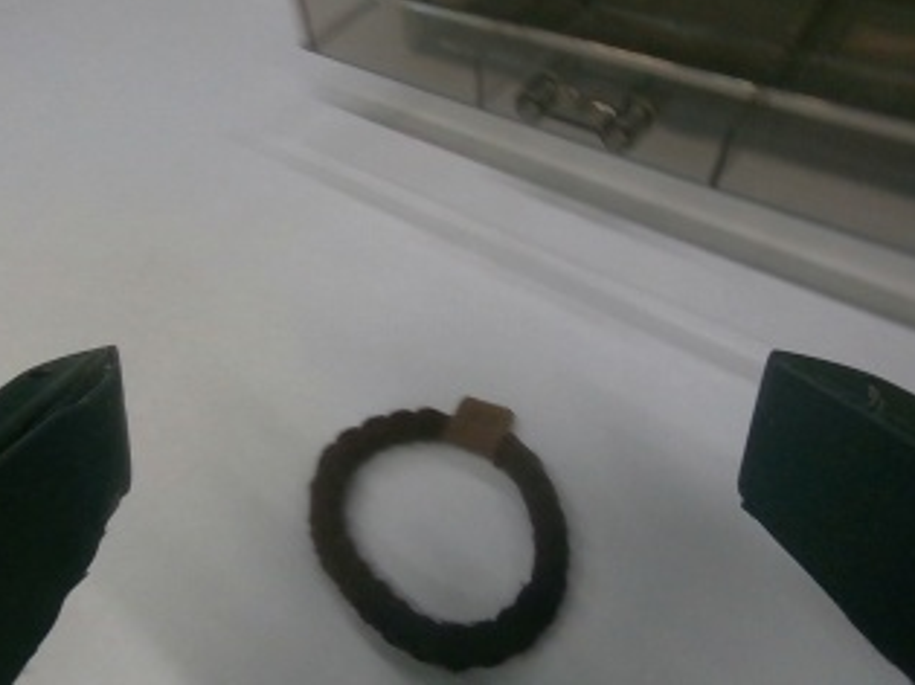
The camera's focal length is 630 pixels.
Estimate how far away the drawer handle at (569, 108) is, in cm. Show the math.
Physical span ≈ 3.4 cm
Edges: (517, 95), (643, 128)
Span in the image = √((643 - 517)² + (128 - 95)²) = 130 px
Depth = focal length × physical span / span in the image = 630 × 3.4 / 130 = 16.5 cm
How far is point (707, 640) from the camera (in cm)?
13.0
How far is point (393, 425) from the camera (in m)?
0.167
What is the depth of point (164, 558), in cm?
15.6
